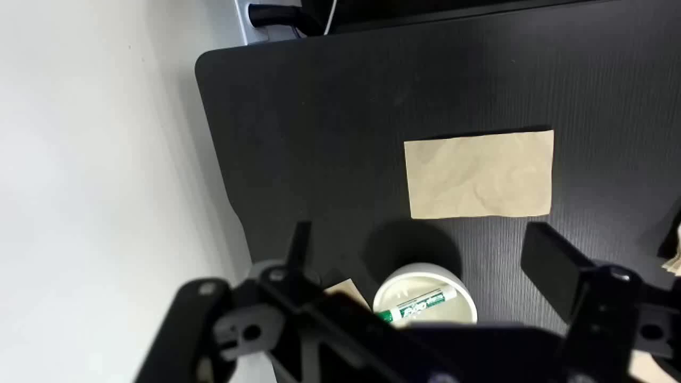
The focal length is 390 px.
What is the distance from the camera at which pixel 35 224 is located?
1.372 ft

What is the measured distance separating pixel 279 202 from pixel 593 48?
1.337 feet

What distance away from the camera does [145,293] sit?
562 millimetres

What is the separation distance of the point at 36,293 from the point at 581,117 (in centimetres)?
61.3

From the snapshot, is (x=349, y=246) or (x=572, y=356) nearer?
(x=572, y=356)

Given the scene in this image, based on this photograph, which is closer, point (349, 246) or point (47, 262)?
point (47, 262)

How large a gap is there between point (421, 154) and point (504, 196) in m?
0.113

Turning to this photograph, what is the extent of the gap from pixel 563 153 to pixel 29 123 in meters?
0.579

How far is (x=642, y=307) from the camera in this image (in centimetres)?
10.8

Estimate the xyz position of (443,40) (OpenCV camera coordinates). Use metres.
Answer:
(0.108, -0.165, 0.421)

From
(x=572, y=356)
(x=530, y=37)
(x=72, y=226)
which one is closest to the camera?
(x=572, y=356)

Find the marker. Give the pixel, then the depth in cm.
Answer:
(423,305), 50.8 cm

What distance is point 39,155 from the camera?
1.382 ft

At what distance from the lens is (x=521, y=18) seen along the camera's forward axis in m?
0.396

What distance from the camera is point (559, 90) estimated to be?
0.414 metres

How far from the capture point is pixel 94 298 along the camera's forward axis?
1.599ft

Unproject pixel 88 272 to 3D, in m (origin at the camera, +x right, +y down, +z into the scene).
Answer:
(-0.314, 0.098, 0.481)

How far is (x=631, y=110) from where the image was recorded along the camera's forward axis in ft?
1.335
